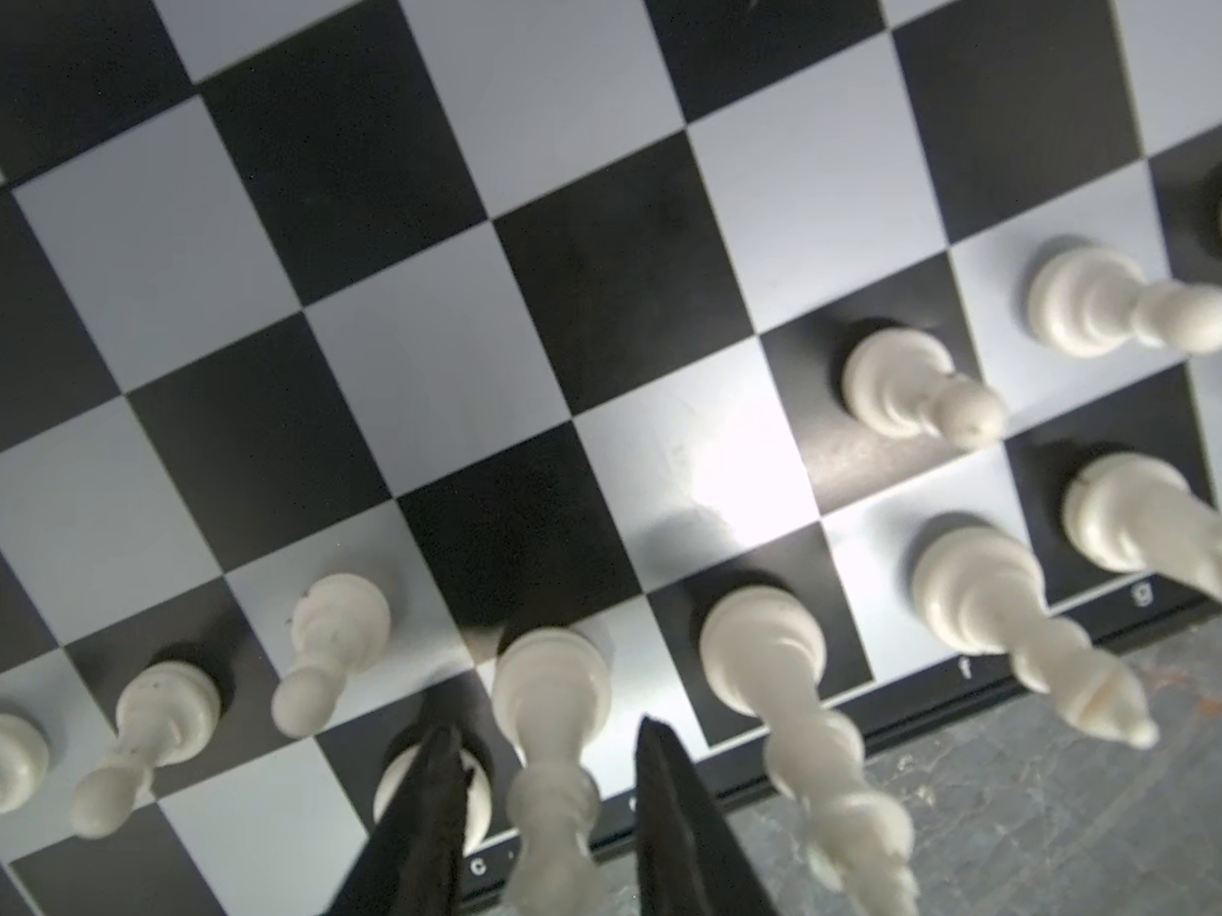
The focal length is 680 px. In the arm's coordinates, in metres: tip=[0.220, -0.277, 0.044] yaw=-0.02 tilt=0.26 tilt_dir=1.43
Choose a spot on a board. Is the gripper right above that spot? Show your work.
Board: pixel (268, 170)
Spot straight below the gripper: (547, 759)
Error right in the picture ≈ -0.041 m
Error up in the picture ≈ 0.076 m
Picture right, in the arm's axes = (cos(yaw), sin(yaw)) = (cos(-0.02), sin(-0.02)) = (1.000, -0.020)
Picture up, in the arm's axes = (-sin(yaw), cos(yaw)) = (0.020, 1.000)
Move = error right * picture right + error up * picture up = -0.041 * (1.000, -0.020) + 0.076 * (0.020, 1.000) = (-0.039, 0.077) m
Goal = tip + move = (0.220, -0.277) + (-0.039, 0.077) = (0.181, -0.200) m
Distance to move = sqrt((-0.039)^2 + 0.077^2) = 0.086 m
Lined up (within 0.02 m)? 0.086 >= 0.02, so no
